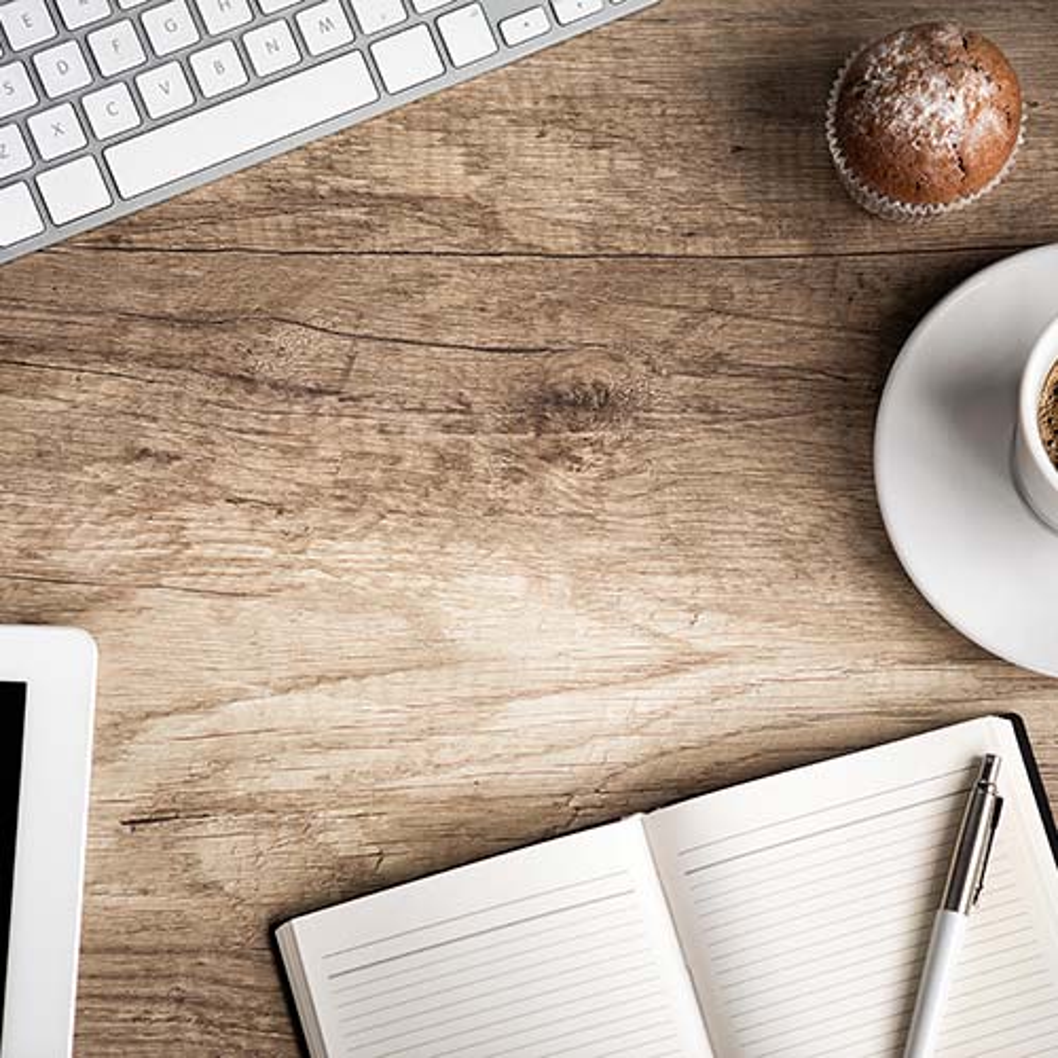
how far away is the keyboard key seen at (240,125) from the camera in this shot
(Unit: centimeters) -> 91.7 centimeters
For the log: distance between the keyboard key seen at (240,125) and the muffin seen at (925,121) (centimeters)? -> 22.8 centimeters
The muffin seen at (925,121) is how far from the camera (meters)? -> 0.880 meters
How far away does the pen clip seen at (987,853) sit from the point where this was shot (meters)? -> 0.900 meters
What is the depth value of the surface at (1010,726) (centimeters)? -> 91.1 centimeters
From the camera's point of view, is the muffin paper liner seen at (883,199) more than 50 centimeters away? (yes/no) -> yes
